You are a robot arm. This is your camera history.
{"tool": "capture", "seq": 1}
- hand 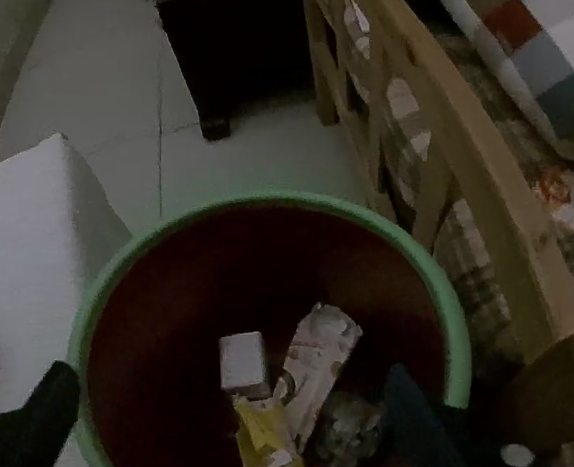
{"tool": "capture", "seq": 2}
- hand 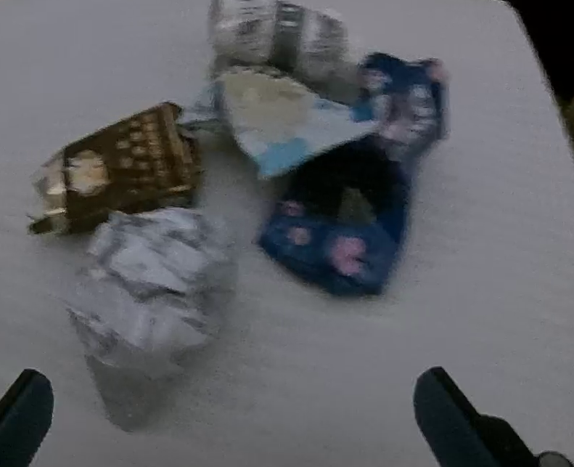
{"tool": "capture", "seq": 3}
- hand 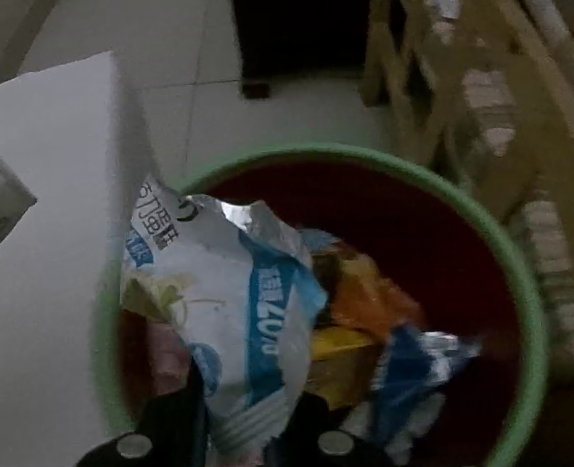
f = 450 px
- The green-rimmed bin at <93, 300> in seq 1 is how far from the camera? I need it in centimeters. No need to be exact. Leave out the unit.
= 27
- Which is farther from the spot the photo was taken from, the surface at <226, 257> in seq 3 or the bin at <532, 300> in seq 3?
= bin at <532, 300> in seq 3
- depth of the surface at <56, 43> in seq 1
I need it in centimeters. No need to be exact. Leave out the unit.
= 147
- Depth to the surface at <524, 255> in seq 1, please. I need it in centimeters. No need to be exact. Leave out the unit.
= 21
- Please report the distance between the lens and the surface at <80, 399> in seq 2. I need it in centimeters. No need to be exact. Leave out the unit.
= 17
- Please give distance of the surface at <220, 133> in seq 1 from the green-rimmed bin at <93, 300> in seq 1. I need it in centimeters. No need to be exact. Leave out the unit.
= 79
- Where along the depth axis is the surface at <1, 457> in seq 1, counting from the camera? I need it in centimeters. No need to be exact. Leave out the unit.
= 6
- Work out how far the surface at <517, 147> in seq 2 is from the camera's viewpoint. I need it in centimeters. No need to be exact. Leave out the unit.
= 24
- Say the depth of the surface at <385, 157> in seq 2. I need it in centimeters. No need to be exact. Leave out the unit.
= 19
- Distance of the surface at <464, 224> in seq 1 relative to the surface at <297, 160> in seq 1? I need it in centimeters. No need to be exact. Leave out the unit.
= 65
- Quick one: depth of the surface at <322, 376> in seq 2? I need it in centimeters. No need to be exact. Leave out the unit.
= 18
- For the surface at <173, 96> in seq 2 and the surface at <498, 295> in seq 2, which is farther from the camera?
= surface at <173, 96> in seq 2
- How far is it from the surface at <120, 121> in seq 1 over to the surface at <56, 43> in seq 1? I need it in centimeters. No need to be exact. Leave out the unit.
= 72
